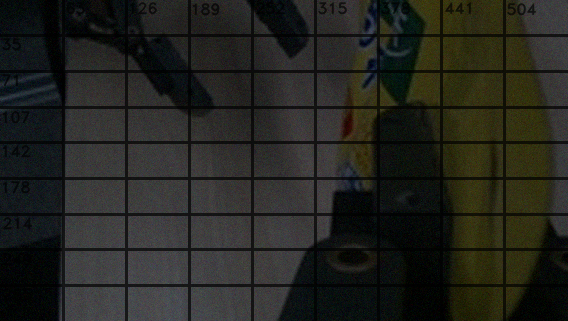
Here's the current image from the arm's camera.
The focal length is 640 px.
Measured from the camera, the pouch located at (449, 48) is 9.2 cm away.
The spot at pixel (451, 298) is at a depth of 7.8 cm.
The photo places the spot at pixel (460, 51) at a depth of 8.6 cm.
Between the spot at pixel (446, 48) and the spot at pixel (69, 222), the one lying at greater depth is the spot at pixel (69, 222).
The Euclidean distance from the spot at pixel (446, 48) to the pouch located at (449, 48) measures 0.1 cm.
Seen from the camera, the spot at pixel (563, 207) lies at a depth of 30.3 cm.
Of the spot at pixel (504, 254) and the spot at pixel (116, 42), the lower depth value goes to the spot at pixel (504, 254).
